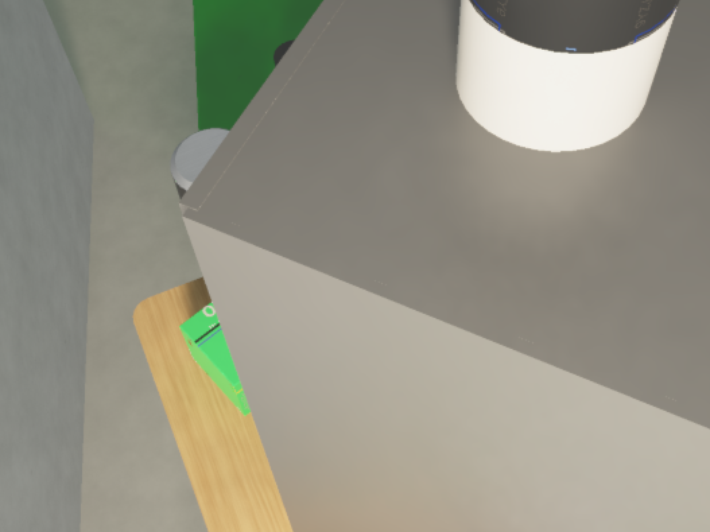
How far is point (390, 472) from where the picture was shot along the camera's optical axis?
0.371m

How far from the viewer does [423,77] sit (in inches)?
11.62

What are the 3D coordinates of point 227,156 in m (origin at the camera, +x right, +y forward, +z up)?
(-0.039, 0.280, 0.033)

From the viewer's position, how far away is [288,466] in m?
0.434

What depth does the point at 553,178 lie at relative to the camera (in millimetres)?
271

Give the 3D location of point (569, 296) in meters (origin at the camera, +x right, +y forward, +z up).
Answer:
(0.058, 0.250, -0.008)

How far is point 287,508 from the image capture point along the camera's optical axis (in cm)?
50.3

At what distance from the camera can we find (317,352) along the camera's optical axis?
305mm

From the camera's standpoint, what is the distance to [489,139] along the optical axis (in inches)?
11.04

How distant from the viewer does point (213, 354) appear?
59.2 cm

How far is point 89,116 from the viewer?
188.2cm

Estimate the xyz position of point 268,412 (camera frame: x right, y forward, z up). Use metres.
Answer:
(-0.036, 0.382, -0.061)
